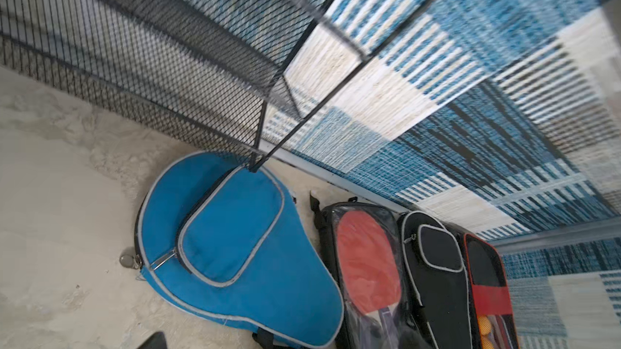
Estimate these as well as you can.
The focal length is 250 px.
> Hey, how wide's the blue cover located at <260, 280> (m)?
0.245 m
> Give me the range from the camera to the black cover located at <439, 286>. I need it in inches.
18.4 in
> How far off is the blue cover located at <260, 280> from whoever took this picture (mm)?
297 mm
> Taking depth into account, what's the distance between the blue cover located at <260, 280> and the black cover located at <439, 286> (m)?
0.370 m
